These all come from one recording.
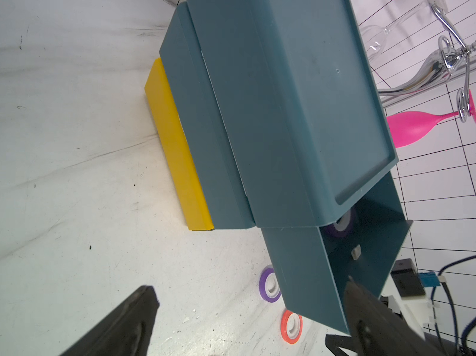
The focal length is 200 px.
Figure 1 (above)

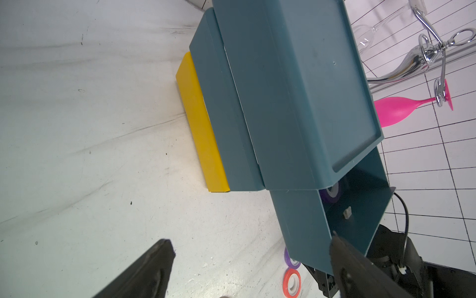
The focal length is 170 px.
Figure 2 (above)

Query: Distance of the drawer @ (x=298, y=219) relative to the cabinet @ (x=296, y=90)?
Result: Around 0.111m.
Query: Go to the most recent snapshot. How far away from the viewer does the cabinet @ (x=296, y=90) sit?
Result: The depth is 0.132m.
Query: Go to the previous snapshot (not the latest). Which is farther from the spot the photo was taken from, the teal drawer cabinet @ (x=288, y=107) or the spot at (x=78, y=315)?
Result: Farther: the spot at (x=78, y=315)
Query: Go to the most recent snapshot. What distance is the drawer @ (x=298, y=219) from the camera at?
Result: 0.161m, roughly.
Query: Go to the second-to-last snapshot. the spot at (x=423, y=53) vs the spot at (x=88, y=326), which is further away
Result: My answer is the spot at (x=423, y=53).
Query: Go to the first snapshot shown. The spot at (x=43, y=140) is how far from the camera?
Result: It's 0.218m away.
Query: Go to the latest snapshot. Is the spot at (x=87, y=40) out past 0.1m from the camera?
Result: Yes.
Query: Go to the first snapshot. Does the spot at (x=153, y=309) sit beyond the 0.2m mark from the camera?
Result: No.
